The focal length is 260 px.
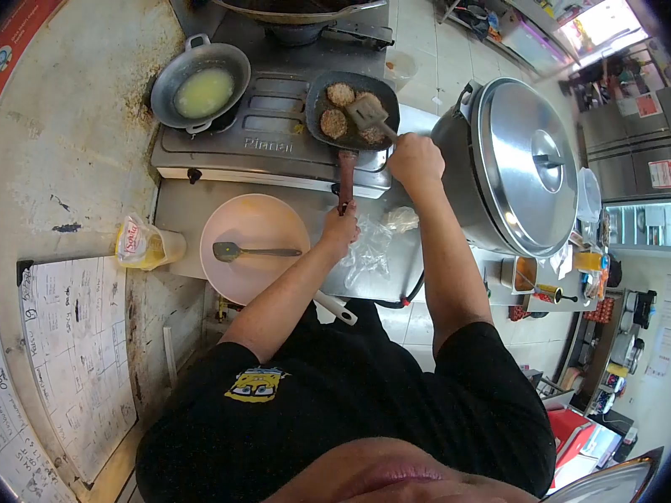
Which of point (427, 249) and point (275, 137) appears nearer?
point (427, 249)

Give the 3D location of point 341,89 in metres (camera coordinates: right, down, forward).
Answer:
(0.021, -0.445, 0.614)

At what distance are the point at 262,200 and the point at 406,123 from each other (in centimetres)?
59.4

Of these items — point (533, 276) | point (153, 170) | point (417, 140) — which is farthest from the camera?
point (533, 276)

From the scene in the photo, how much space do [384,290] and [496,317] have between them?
59.58 inches

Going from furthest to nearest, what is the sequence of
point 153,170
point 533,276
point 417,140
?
point 533,276 → point 153,170 → point 417,140

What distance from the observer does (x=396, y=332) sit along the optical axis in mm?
1637

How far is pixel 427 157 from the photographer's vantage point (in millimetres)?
387

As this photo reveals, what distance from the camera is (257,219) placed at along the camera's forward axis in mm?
731

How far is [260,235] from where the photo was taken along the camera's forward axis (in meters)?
0.73

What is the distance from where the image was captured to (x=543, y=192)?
45.1 centimetres

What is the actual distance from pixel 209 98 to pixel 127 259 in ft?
1.54

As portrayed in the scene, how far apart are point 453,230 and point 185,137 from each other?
0.70 meters

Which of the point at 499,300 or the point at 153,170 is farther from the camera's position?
the point at 499,300

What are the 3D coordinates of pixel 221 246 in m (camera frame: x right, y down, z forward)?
(-0.330, -0.015, 0.704)

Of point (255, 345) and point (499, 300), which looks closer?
point (255, 345)

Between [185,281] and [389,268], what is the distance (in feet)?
2.90

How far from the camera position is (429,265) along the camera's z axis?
403mm

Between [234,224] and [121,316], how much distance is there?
0.44 meters

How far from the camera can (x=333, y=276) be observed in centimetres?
80.2

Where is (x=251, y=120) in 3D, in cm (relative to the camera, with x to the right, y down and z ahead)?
(-22.7, -36.0, 62.0)

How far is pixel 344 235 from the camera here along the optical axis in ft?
1.76

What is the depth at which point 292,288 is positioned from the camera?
0.46 m
